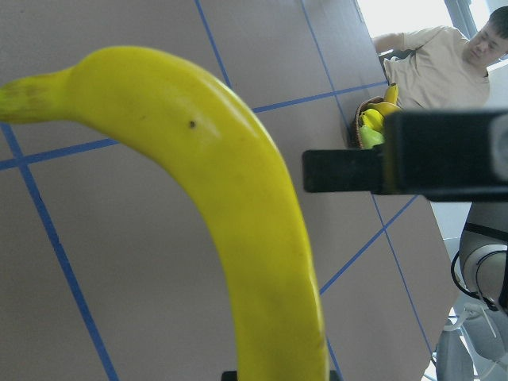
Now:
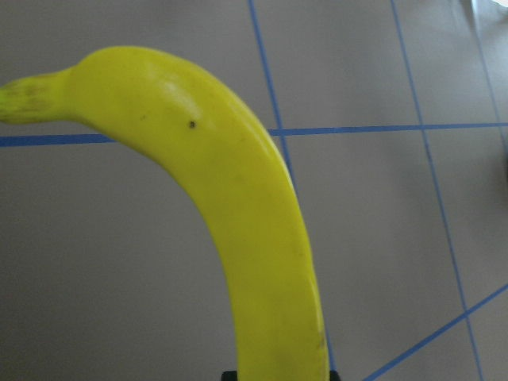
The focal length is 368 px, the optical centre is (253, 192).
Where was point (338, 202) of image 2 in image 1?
[101, 238]
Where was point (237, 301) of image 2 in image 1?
moved
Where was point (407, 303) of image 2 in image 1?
[218, 324]
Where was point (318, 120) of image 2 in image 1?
[55, 141]
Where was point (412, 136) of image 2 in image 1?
hidden
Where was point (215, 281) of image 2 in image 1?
out of view
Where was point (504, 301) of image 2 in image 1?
[339, 278]
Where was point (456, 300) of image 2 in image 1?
hidden
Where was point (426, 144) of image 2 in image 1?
hidden
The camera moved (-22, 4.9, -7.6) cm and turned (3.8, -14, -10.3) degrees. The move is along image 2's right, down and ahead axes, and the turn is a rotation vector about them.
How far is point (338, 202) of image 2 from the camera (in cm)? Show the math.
In image 1: (101, 238)
Lens distortion: small
Corrected for the turn = (101, 238) rotated by (-3.8, 14, 10.3) degrees = (190, 240)
Parallax in x = 190 - 338 = -148 px
Pixels from centre = 190 - 253 = -63 px
Depth = (focal length × move right - pixels from centre × move ahead) / parallax = (368 × (-22) - (-63) × (-7.6)) / (-148) = (-8096 - 478.8) / (-148) = -8574.8 / (-148) = 57.9 cm
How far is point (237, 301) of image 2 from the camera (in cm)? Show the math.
In image 1: it moved, so can't triangulate
Depth by eye ≈ 12.7 cm
